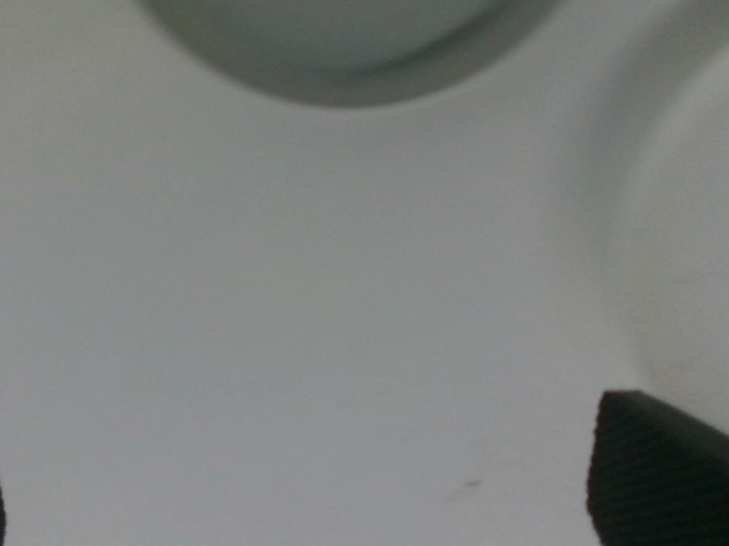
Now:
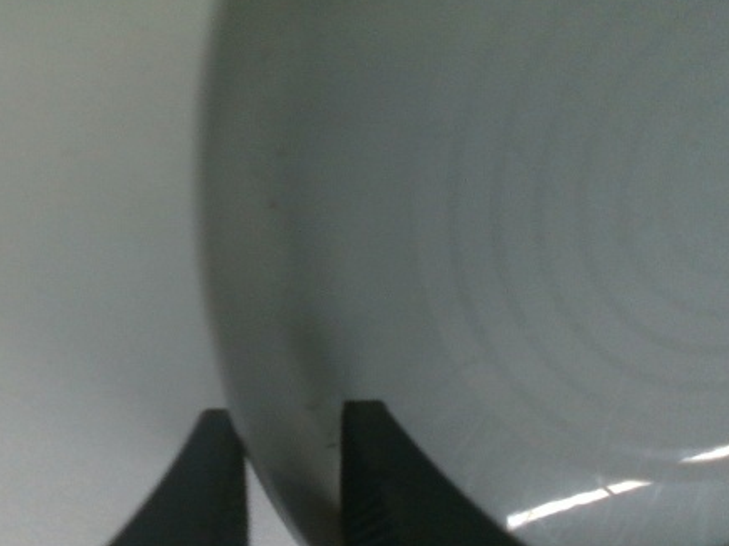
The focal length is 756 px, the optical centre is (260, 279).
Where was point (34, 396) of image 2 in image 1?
[78, 7]
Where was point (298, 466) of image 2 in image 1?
[180, 10]
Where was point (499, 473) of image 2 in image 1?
on the gripper
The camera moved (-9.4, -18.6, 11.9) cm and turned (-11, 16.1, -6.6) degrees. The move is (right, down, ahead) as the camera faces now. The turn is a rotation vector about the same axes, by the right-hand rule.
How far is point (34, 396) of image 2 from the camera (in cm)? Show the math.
In image 1: (78, 7)
Lens distortion: small
Without the rotation = (78, 7) rotated by (11, -16.1, 6.6) degrees = (-153, -257)
Shift in y = -257 − 396 = -653 px
Pixels from centre = -257 − 279 = -536 px
Depth = (focal length × move down − pixels from centre × move ahead) ÷ shift = (756 × (-18.6) − (-536) × 11.9) ÷ (-653) = (-14061.6 − (-6378.4)) ÷ (-653) = -7683.2 ÷ (-653) = 11.8 cm
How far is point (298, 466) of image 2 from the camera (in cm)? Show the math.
In image 1: (180, 10)
Lens distortion: small
Without the rotation = (180, 10) rotated by (11, -16.1, 6.6) degrees = (-20, -218)
Shift in y = -218 − 466 = -684 px
Pixels from centre = -218 − 279 = -497 px
Depth = (focal length × move down − pixels from centre × move ahead) ÷ shift = (756 × (-18.6) − (-497) × 11.9) ÷ (-684) = (-14061.6 − (-5914.3)) ÷ (-684) = -8147.3 ÷ (-684) = 11.9 cm
